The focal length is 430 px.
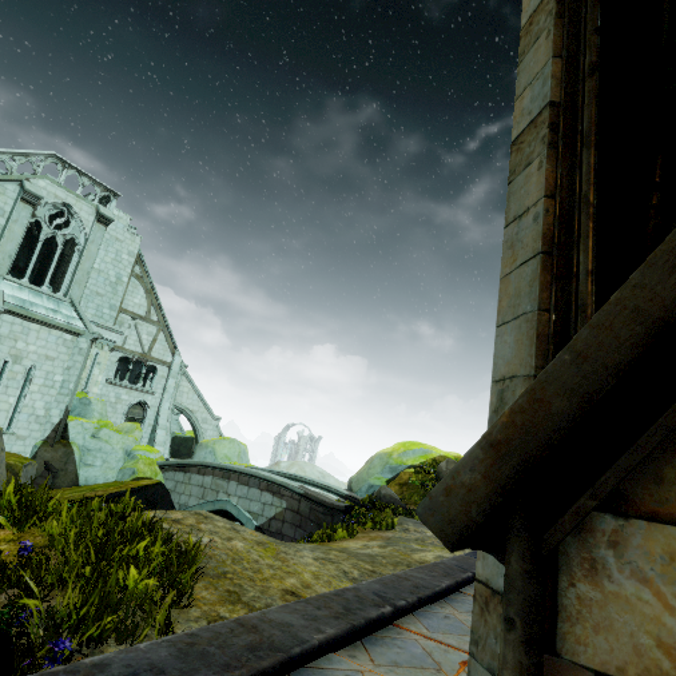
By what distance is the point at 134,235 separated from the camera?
2751cm

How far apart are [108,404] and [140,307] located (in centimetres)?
640

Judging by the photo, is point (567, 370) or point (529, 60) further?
point (529, 60)

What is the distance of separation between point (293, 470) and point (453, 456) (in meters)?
40.4

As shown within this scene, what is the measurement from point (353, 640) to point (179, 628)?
1496 mm

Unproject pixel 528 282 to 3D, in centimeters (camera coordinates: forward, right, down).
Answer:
(277, 125, -36)

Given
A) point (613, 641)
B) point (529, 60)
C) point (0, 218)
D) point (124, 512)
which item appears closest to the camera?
point (613, 641)

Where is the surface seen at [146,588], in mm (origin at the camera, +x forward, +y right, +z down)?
(3842, -1708, 2246)

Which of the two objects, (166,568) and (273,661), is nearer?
(273,661)

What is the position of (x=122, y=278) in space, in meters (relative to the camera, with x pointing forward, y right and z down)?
(26.81, -13.20, -3.62)

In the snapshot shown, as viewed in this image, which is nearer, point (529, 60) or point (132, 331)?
point (529, 60)

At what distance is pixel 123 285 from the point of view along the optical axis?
2690 centimetres

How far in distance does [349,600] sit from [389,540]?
6852 millimetres

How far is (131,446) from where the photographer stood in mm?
21910

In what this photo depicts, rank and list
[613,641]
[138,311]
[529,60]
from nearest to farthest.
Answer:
[613,641] < [529,60] < [138,311]

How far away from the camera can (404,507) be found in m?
14.6

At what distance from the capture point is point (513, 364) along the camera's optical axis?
2.71 meters

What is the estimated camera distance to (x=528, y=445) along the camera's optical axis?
37.9 inches

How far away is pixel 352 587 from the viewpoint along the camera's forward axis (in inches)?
192

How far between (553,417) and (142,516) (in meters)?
5.22

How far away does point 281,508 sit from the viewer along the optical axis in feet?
56.2

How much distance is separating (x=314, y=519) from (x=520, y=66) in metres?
15.7

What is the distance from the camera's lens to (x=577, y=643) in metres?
0.87
